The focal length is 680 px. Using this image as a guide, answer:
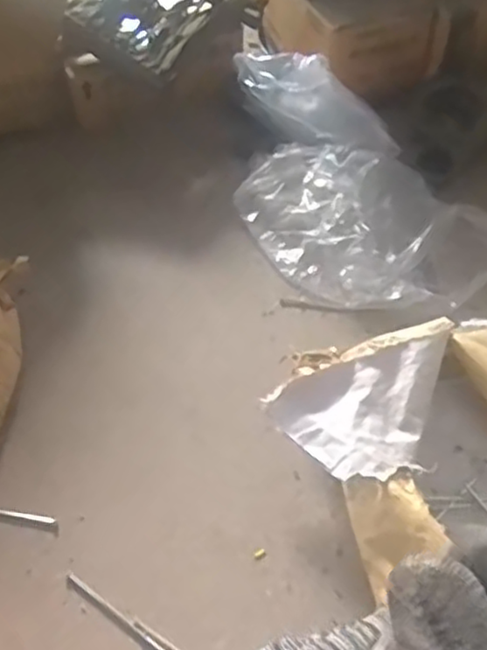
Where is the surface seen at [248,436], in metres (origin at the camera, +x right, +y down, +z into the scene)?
(0.005, 0.146, 0.908)

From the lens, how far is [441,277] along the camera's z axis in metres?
1.057

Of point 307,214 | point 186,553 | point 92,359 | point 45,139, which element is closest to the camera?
point 186,553

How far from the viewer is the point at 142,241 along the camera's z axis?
1105 millimetres

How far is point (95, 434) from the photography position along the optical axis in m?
0.921

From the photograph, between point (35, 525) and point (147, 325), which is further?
point (147, 325)

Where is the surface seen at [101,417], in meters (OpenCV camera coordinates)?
(-0.198, 0.128, 0.937)

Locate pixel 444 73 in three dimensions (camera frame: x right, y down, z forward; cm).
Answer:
(35.3, -44.6, 120.7)

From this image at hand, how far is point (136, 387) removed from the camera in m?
0.970

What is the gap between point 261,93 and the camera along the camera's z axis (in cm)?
115.0

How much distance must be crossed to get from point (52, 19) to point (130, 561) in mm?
897

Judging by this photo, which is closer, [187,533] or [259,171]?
[187,533]

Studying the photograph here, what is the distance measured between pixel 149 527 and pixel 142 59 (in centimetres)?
76.1

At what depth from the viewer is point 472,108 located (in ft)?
3.982

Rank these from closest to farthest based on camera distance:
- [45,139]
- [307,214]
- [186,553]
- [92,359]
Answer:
[186,553] < [92,359] < [307,214] < [45,139]

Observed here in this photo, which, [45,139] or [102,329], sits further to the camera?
[45,139]

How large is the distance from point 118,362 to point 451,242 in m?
0.544

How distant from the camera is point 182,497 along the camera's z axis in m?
0.855

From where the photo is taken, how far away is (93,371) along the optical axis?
97.8 cm

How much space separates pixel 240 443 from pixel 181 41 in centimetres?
69.5

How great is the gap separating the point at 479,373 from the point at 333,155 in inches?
16.97

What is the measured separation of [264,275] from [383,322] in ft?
0.630

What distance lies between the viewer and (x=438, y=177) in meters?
1.217
